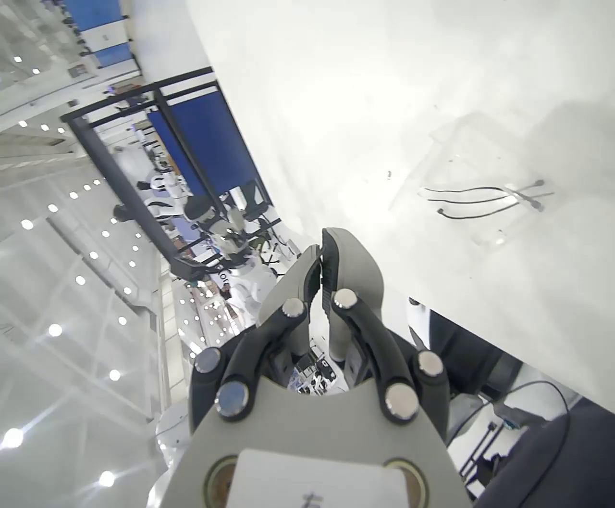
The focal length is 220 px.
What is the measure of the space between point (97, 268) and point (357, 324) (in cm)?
575.5

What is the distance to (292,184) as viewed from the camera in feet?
1.61

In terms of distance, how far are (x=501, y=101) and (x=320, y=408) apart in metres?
0.21

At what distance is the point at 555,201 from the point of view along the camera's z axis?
0.15 meters

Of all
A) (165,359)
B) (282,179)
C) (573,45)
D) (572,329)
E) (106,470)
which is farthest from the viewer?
(165,359)

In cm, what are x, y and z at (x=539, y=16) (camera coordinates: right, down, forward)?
(12.1, -12.5, 12.0)

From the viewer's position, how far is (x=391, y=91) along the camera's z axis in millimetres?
209

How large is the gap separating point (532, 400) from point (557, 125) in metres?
0.88

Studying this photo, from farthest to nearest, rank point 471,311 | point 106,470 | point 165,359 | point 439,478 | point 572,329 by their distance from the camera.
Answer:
point 165,359
point 106,470
point 471,311
point 572,329
point 439,478

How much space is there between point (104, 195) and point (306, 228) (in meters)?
5.60

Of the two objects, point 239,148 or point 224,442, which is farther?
point 239,148

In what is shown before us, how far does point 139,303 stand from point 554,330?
5878 millimetres

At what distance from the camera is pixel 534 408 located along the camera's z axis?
649mm

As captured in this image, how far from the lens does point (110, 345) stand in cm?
352.6

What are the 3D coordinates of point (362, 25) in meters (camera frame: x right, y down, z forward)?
(0.035, -0.199, 0.201)

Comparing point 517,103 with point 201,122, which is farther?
point 201,122

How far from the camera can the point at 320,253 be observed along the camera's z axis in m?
0.12

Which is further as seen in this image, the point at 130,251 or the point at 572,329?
the point at 130,251

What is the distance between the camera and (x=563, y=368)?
0.20m

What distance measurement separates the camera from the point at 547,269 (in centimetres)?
17.6

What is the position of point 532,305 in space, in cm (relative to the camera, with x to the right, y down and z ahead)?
(19.0, 6.2, 19.7)

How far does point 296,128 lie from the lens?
1.232 ft

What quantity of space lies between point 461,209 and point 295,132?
299mm
